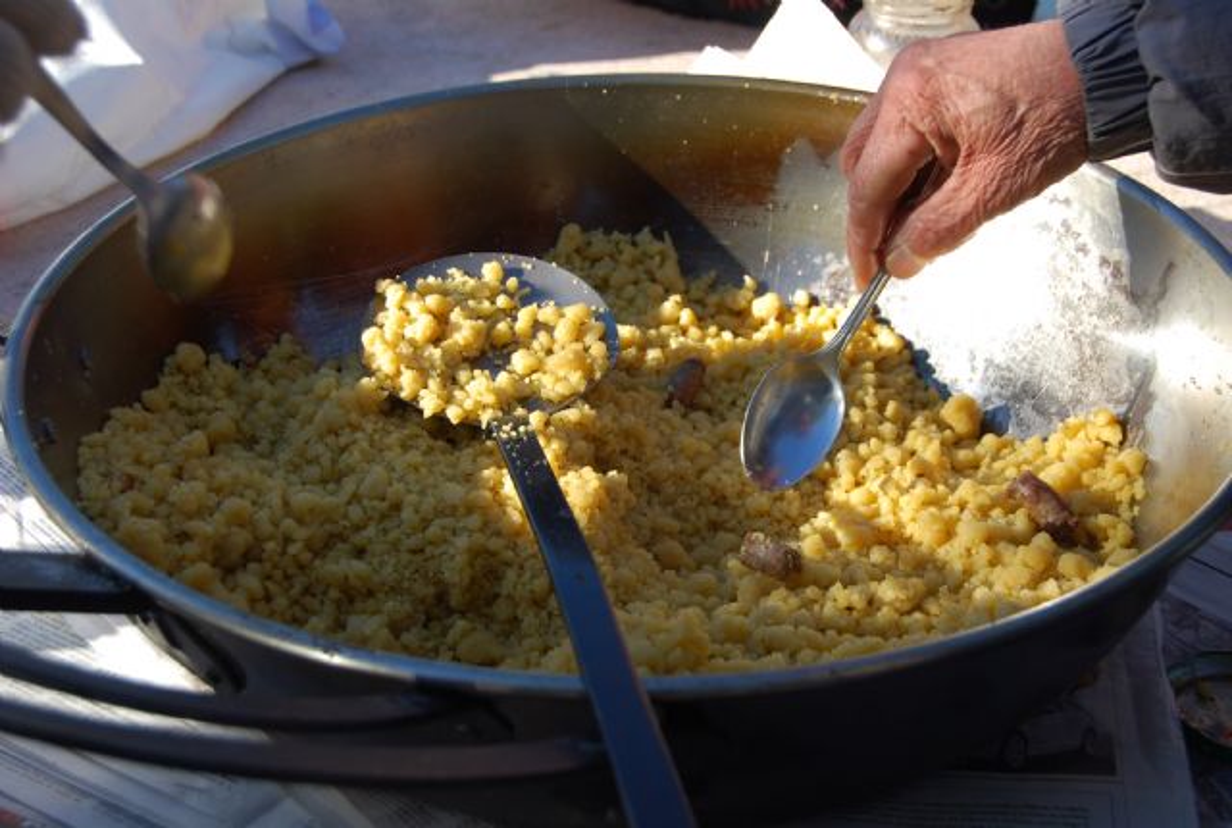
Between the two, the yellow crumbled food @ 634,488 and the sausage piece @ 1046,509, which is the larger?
yellow crumbled food
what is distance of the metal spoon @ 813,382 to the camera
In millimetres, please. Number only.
766
